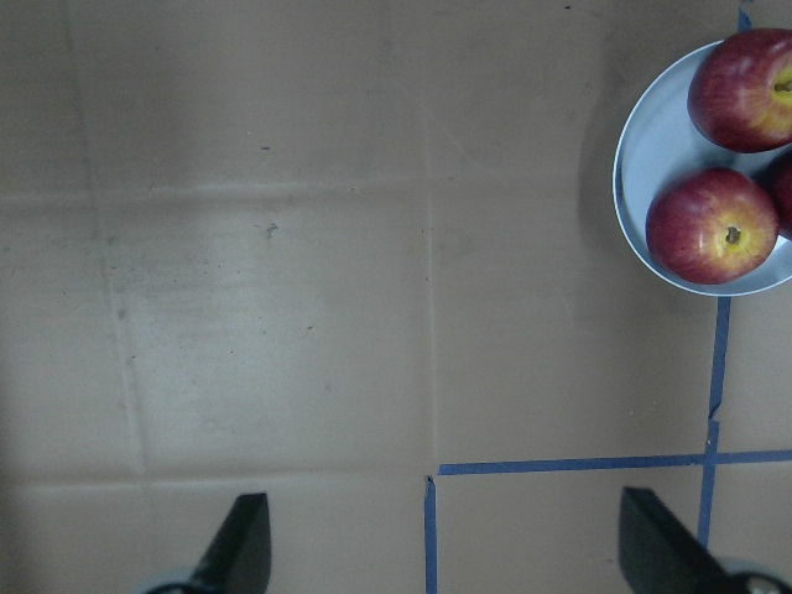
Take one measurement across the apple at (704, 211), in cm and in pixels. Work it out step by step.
Real size ≈ 7.6 cm
Edges: (688, 174), (733, 279)
Apparent size = sqrt((733 - 688)^2 + (279 - 174)^2) = 114 px
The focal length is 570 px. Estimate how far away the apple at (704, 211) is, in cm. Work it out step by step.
Distance = focal length * real size / apparent size = 570 * 7.6 / 114 = 38.0 cm
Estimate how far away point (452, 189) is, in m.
0.432
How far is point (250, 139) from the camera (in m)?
0.424
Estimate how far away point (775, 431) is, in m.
0.475
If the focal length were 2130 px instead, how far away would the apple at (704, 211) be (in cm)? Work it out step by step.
Distance = focal length * real size / apparent size = 2130 * 7.6 / 114 = 142.0 cm
